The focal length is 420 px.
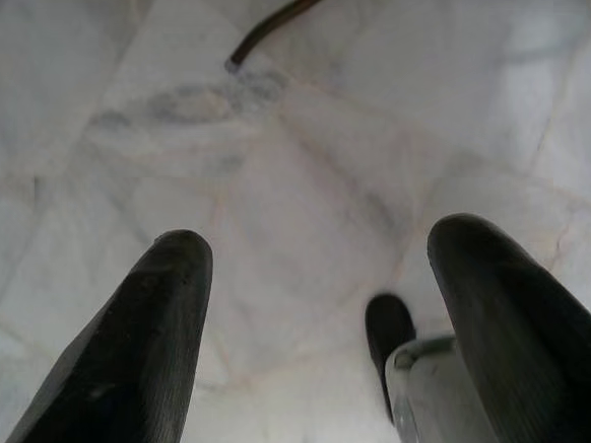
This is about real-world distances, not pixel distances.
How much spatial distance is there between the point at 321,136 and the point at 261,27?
0.743 feet

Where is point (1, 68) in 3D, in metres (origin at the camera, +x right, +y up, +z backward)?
(-0.624, 0.326, -0.877)

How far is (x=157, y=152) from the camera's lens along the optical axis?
28.66 inches

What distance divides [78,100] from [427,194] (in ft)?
2.250

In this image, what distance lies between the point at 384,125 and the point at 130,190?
0.448 meters

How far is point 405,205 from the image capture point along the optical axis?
64.1cm

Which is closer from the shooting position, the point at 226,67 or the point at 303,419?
the point at 303,419

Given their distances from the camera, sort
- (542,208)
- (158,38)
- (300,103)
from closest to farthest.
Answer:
1. (542,208)
2. (300,103)
3. (158,38)

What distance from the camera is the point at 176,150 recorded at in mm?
721

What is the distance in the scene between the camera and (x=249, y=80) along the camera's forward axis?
0.718 m

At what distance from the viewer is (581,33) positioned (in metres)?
0.650

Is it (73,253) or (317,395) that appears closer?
(317,395)

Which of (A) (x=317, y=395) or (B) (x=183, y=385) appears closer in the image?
(B) (x=183, y=385)

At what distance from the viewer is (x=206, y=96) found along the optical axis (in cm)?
72.9

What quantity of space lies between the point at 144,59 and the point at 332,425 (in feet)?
2.389

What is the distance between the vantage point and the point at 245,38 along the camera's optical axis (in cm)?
72.6

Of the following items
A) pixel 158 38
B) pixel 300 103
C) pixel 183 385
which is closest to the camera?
pixel 183 385

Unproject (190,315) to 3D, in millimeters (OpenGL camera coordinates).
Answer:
(-20, -18, -80)

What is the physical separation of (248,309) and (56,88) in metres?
0.609

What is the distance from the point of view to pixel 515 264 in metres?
0.075

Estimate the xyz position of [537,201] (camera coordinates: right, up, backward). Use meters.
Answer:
(0.363, 0.030, -0.614)

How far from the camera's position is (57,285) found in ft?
2.369

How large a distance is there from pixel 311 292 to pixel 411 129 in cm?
30.6
